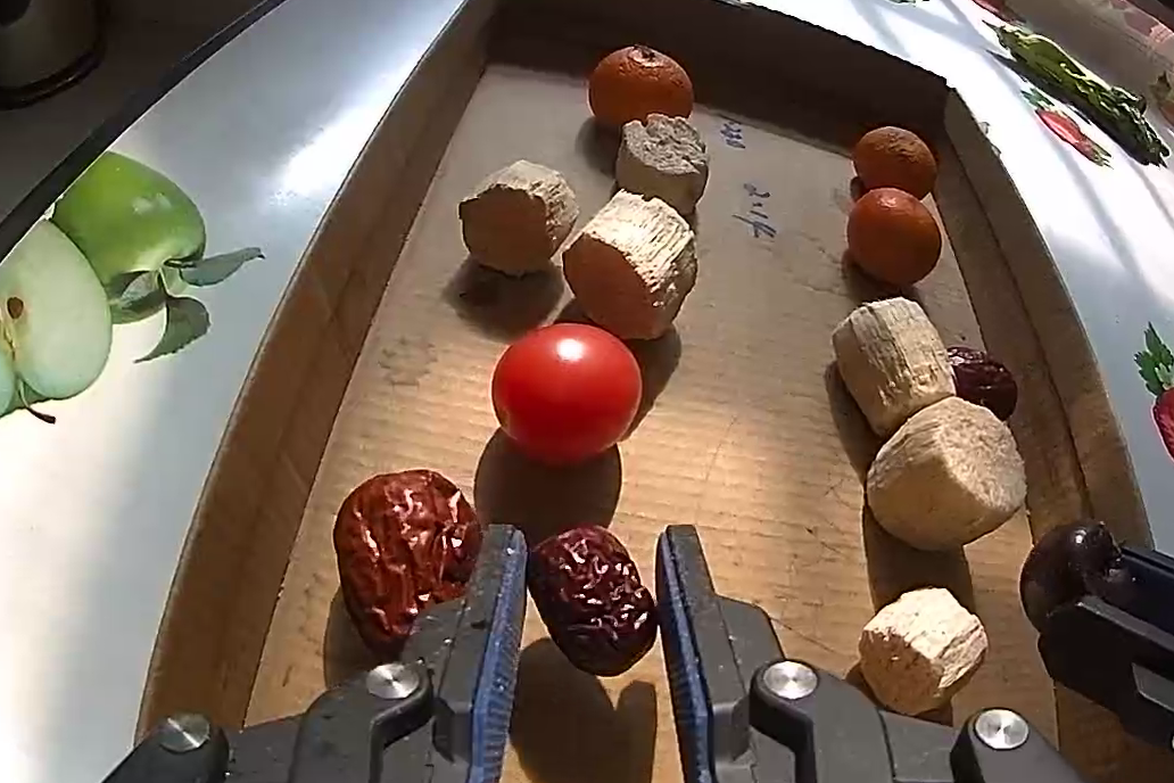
Find the true width of the wrinkled dark red fruit near 585,584.
a. 32 millimetres
b. 18 millimetres
Answer:
b
Wider than 14 millimetres? I mean the cherry tomato near 567,384.
a. No
b. Yes
Answer:
b
Say how far the cherry tomato near 567,384 is from the wrinkled dark red fruit near 585,584.
a. 41 millimetres
b. 19 millimetres
c. 9 millimetres
Answer:
a
At what distance from the camera does the cherry tomato near 567,384 appear?
a. 220 millimetres
b. 137 millimetres
Answer:
b
